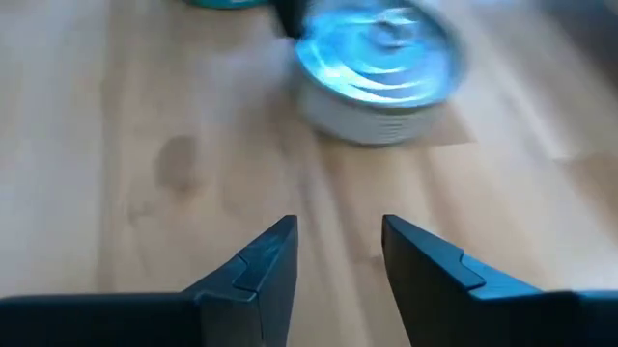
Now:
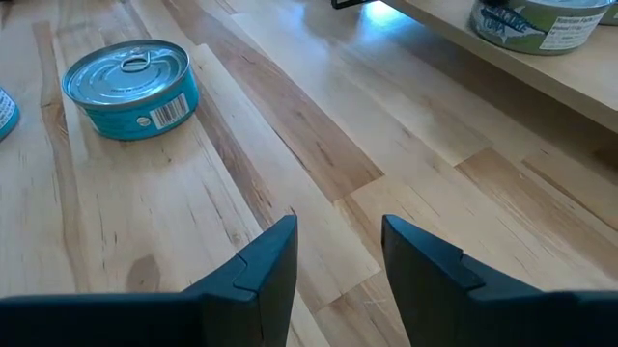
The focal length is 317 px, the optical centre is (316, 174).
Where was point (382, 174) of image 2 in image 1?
[472, 140]
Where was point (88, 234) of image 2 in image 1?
[132, 92]
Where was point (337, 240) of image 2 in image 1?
[400, 194]
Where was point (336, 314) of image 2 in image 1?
[377, 274]
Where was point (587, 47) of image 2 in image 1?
out of view
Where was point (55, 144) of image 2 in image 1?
out of view
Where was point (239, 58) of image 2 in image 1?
out of view
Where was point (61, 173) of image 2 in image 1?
[118, 18]
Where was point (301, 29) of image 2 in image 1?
out of view
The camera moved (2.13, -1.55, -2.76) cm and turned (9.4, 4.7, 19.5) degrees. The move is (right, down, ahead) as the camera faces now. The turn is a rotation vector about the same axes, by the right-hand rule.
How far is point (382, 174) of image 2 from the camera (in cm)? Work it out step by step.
Same point in image 1: (472, 140)
Lens distortion: small
With the camera's turn undone = (472, 140) rotated by (-9.4, -4.7, -19.5) degrees = (429, 148)
Parallax in x = 429 − 382 = 47 px
Pixels from centre = 429 − 316 = 113 px
Depth = (focal length × move right − pixels from centre × move ahead) / parallax = (317 × 2.13 − 113 × (-2.76)) / 47 = (675.21 − (-311.88)) / 47 = 987.09 / 47 = 21.0 cm
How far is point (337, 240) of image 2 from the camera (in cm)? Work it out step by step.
Same point in image 1: (400, 194)
Lens distortion: small
With the camera's turn undone = (400, 194) rotated by (-9.4, -4.7, -19.5) degrees = (385, 220)
Parallax in x = 385 − 337 = 48 px
Pixels from centre = 385 − 316 = 69 px
Depth = (focal length × move right − pixels from centre × move ahead) / parallax = (317 × 2.13 − 69 × (-2.76)) / 48 = (675.21 − (-190.44)) / 48 = 865.65 / 48 = 18.0 cm
